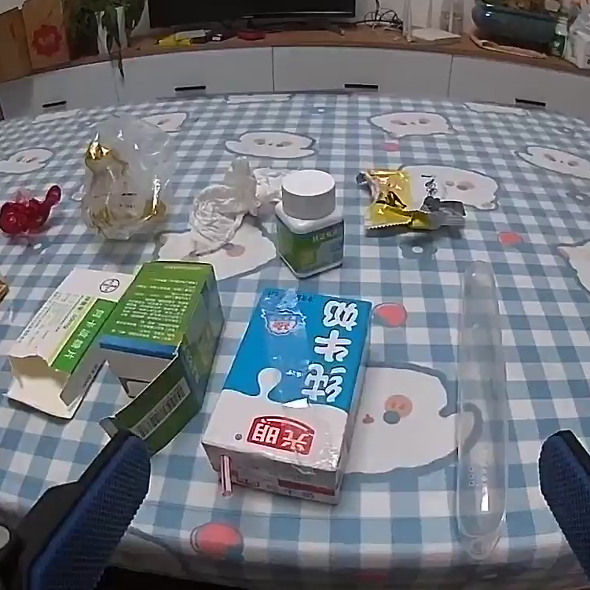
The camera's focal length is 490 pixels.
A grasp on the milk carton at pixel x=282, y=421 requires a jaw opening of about 0.07 metres.
